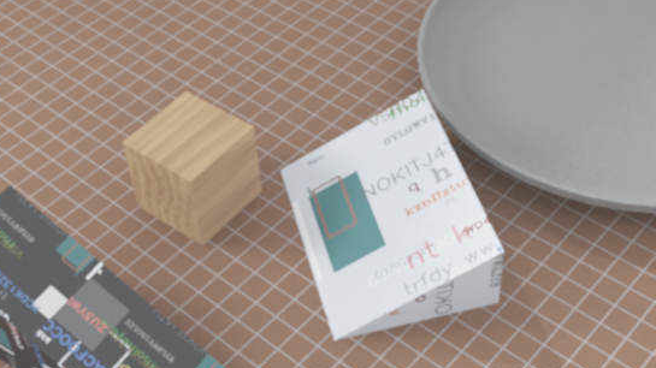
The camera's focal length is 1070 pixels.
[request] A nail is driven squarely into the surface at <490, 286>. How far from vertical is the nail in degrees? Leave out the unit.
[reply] 90
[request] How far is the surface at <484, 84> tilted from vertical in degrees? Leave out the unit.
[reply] 90
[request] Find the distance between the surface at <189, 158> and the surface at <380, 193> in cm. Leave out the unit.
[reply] 9.8
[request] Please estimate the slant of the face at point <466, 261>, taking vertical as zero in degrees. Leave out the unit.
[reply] 65
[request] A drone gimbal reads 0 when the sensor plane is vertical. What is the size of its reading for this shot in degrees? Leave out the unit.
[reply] 46
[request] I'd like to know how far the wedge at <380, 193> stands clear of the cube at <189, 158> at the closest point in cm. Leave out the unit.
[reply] 1.3
